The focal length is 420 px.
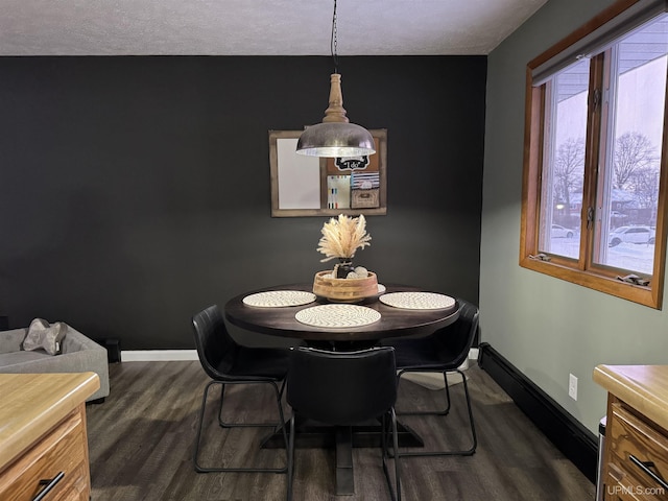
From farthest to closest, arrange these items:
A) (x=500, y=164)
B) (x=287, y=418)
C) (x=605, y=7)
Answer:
(x=500, y=164) > (x=287, y=418) > (x=605, y=7)

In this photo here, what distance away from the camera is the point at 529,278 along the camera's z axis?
2.72 metres

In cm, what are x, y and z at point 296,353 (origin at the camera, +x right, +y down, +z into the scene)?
(-15, 41, 168)

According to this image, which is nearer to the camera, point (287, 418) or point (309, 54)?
point (287, 418)

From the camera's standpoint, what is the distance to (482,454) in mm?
2213

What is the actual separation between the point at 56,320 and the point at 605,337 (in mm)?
3927

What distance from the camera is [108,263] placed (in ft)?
11.6

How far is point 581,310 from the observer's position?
2.15m

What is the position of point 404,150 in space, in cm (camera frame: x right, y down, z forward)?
(58, -82, 347)

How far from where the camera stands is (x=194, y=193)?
348cm

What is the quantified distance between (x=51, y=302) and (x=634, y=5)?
4264mm

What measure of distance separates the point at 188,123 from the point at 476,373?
3.04m

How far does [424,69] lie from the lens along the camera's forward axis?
341 cm

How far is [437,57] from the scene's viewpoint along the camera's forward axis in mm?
3395

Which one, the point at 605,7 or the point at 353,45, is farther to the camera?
the point at 353,45

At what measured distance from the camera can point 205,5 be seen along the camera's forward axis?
250cm

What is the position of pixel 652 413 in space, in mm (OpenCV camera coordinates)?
(674, 345, 896)

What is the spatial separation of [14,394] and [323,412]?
1.07m

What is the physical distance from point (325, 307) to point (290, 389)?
1.62 feet

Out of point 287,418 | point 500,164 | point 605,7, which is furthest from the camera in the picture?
point 500,164

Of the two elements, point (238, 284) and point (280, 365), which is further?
point (238, 284)

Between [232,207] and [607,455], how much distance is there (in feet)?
9.79

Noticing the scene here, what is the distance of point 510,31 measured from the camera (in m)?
2.93
